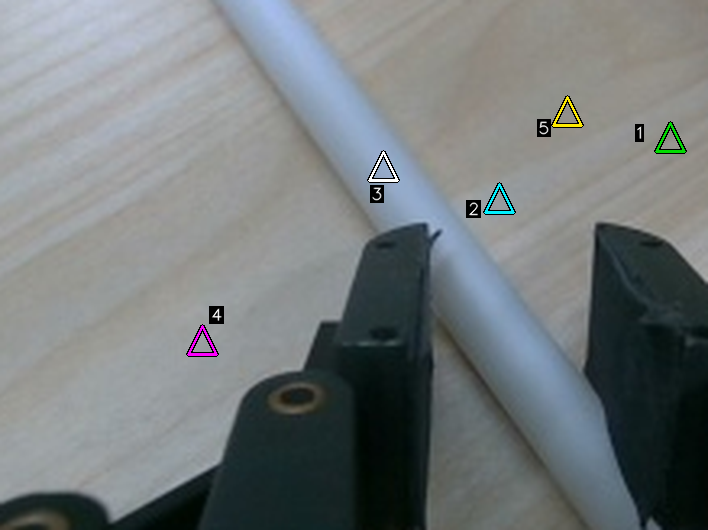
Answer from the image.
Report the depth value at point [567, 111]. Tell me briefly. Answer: Estimated at 12.8 cm.
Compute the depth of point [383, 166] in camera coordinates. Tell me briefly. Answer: The depth is 11.9 cm.
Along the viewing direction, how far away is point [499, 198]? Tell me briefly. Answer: Around 12.2 cm.
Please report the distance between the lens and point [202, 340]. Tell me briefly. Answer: 11.9 cm from the camera.
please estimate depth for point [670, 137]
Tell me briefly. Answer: 12.3 cm from the camera.
